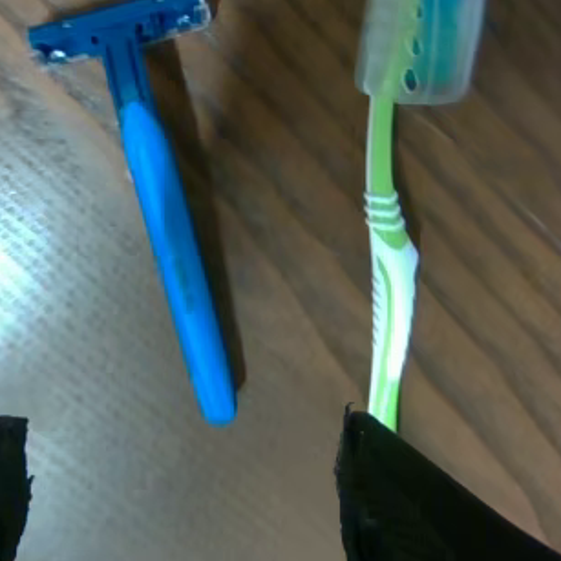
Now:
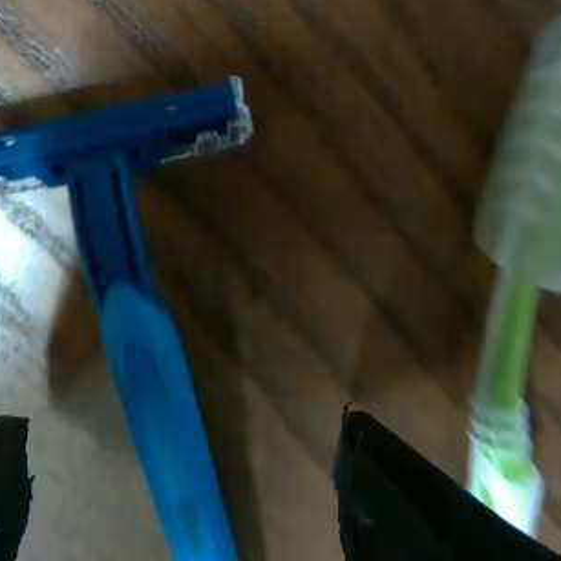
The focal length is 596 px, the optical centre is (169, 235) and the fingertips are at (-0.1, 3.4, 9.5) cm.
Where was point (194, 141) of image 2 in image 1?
[175, 23]
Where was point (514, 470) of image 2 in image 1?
[395, 239]
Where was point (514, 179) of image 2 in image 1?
[369, 39]
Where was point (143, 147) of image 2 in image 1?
[145, 23]
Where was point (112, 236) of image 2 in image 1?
[127, 73]
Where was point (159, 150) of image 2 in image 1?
[155, 27]
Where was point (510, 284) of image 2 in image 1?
[374, 106]
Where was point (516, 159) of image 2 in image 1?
[369, 27]
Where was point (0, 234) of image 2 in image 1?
[58, 101]
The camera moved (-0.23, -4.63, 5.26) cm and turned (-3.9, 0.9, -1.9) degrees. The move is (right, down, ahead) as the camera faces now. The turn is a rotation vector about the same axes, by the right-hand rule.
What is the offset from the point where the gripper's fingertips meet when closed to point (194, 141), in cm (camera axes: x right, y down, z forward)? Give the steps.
In image 1: (175, 23)
Lens distortion: small
With the camera's turn undone = (175, 23) rotated by (3.9, -0.9, 1.9) degrees = (174, -24)
Shift in y = -24 - 141 = -165 px
Pixels from centre = -24 - 235 = -259 px
Depth = (focal length * move down - pixels from centre * move ahead) / shift = (596 * (-4.63) - (-259) * 5.26) / (-165) = (-2759.48 - (-1362.34)) / (-165) = -1397.14 / (-165) = 8.5 cm
Right of the camera = (x - centre x) * depth / focal length = (194 - 169) * 8.5 / 596 = 0.4 cm
Down from the camera = (y - centre y) * depth / focal length = (141 - 235) * 8.5 / 596 = -1.3 cm
Offset = (right, down, depth) - fingertips = (0.4, -1.3, 8.5) - (-0.1, 3.4, 9.5) = (0.5, -4.7, -1.0) cm
Would the fingertips close on that exact spot? no
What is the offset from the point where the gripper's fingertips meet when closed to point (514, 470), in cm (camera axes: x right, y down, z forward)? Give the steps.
In image 1: (395, 239)
Lens distortion: small
With the camera's turn undone = (395, 239) rotated by (3.9, -0.9, 1.9) degrees = (385, 206)
Shift in y = 206 - 470 = -264 px
Pixels from centre = 206 - 235 = -29 px
Depth = (focal length * move down - pixels from centre * move ahead) / shift = (596 * (-4.63) - (-29) * 5.26) / (-264) = (-2759.48 - (-152.54)) / (-264) = -2606.94 / (-264) = 9.9 cm
Right of the camera = (x - centre x) * depth / focal length = (514 - 169) * 9.9 / 596 = 5.7 cm
Down from the camera = (y - centre y) * depth / focal length = (470 - 235) * 9.9 / 596 = 3.9 cm
Offset = (right, down, depth) - fingertips = (5.7, 3.9, 9.9) - (-0.1, 3.4, 9.5) = (5.8, 0.5, 0.4) cm
Would the fingertips close on that exact spot? no
